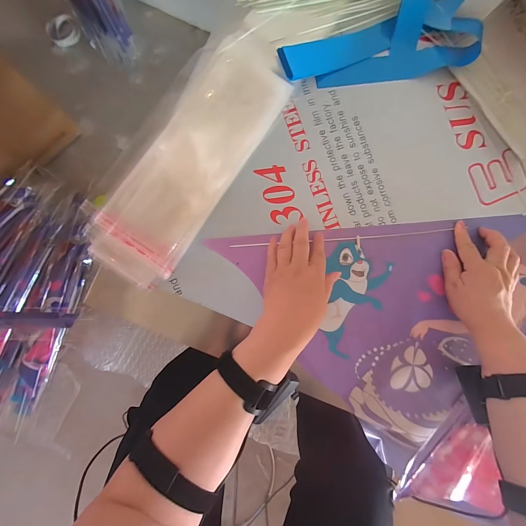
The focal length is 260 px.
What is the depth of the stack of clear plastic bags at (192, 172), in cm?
36.9
